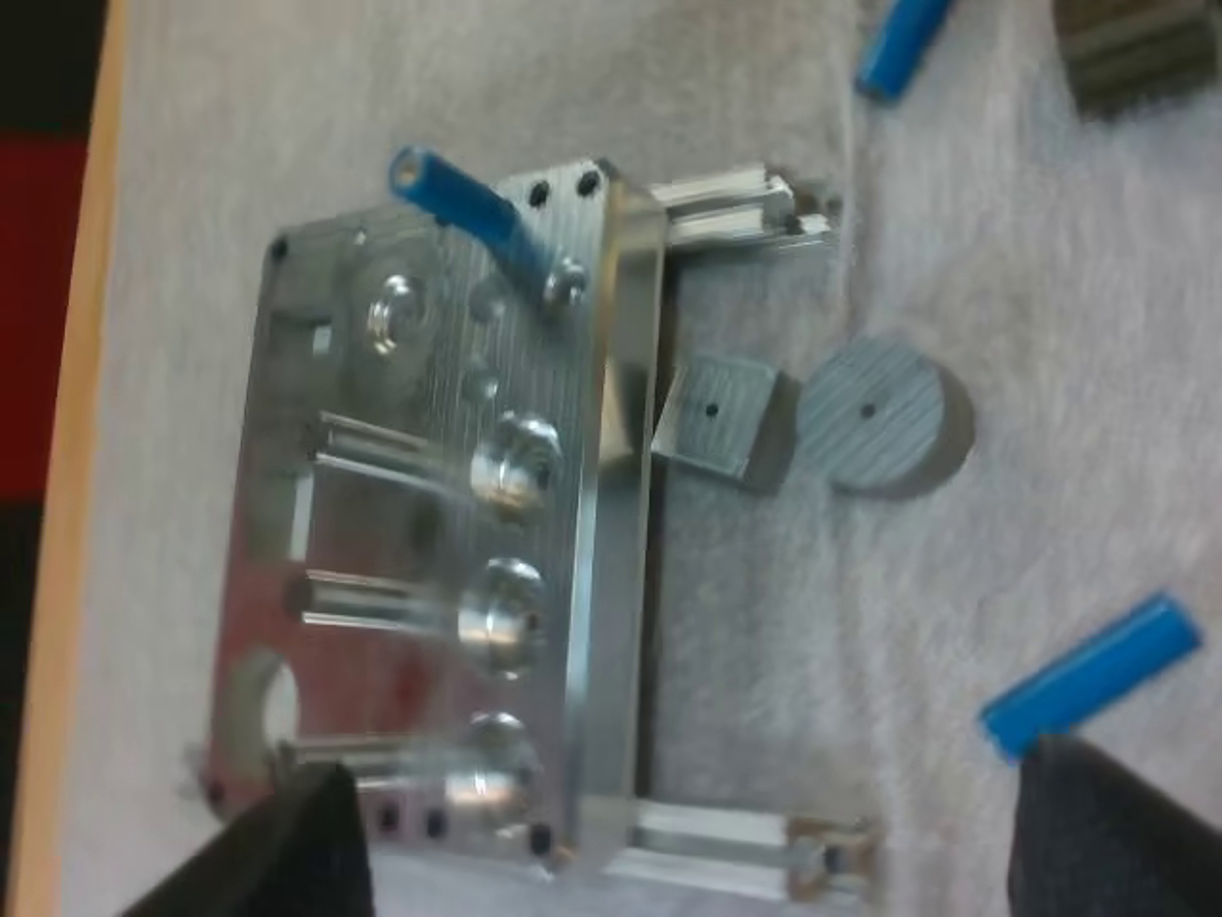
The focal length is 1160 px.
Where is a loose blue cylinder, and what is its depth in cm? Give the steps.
Location: (1108, 673)
Endpoints: (994, 742), (1186, 613)
Apparent span = √((1186 - 994)² + (742 - 613)²) = 231 px
Real span ≈ 6.4 cm
Distance = focal length × real span / apparent span = 1160 × 6.4 / 231 = 32.1 cm
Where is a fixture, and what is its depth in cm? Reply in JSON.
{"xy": [442, 537], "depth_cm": 41.8}
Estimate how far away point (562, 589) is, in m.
0.386
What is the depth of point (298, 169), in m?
0.599
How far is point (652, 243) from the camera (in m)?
0.424
